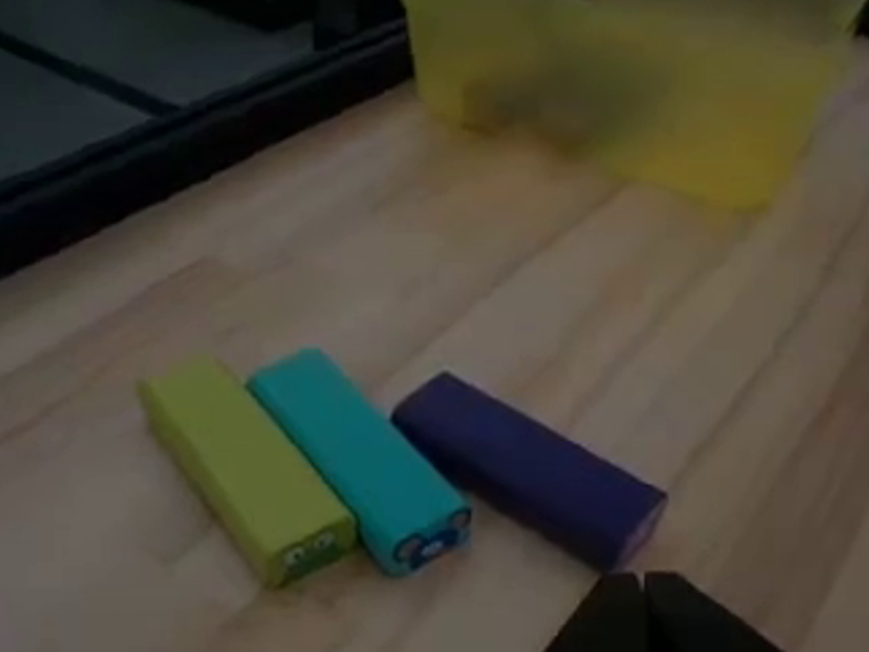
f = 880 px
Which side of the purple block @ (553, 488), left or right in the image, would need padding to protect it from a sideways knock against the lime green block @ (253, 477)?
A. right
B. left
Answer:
B
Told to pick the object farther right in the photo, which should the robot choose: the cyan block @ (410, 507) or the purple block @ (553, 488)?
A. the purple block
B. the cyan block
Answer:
A
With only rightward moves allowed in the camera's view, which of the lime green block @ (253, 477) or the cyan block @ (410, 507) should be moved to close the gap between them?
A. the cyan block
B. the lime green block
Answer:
B
